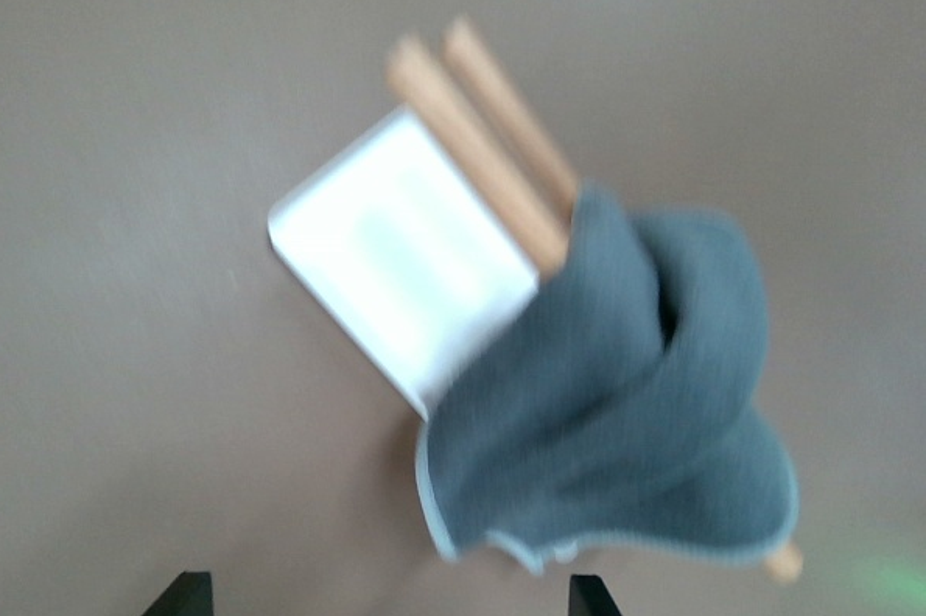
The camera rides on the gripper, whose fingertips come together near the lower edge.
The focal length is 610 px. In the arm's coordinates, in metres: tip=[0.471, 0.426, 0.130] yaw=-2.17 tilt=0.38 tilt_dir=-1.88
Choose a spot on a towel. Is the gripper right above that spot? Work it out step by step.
Towel: pixel (631, 416)
Going straight down, the gripper lands at: (313, 495)
Offset right in the picture ≈ 0.088 m
Offset up in the picture ≈ 0.042 m
Picture right, in the arm's axes = (cos(yaw), sin(yaw)) = (cos(-2.17), sin(-2.17)) = (-0.564, -0.826)
Picture up, in the arm's axes = (-sin(yaw), cos(yaw)) = (0.826, -0.564)
Move = offset right × picture right + offset up × picture up = 0.088 × (-0.564, -0.826) + 0.042 × (0.826, -0.564) = (-0.015, -0.096) m
New position = tip + move = (0.471, 0.426) + (-0.015, -0.096) = (0.456, 0.330) m
Distance to move = √((-0.015)² + (-0.096)²) = 0.097 m
Lined up (within 0.02 m)? 0.097 ≥ 0.02, so no
